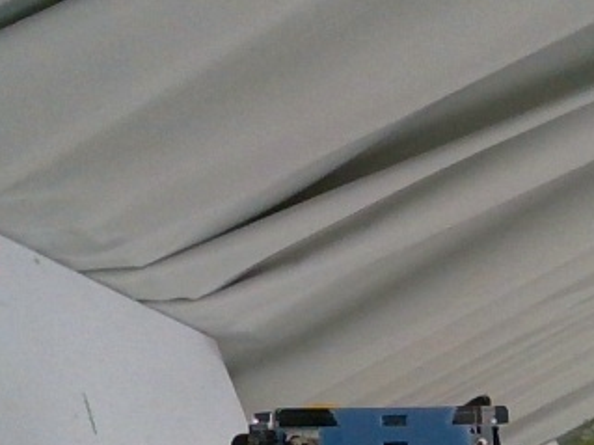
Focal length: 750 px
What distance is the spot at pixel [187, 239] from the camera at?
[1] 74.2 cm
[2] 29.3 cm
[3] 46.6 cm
[1] 74.2 cm
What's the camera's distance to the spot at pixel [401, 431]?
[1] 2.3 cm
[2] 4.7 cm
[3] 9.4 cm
[3] 9.4 cm
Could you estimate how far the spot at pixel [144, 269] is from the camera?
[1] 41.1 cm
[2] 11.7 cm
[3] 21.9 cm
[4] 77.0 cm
[4] 77.0 cm
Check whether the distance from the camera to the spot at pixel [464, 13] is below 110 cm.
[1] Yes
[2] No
[1] Yes
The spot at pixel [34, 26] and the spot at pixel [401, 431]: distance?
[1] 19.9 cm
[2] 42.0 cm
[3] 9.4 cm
[2] 42.0 cm
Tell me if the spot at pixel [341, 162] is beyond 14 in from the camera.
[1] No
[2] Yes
[2] Yes
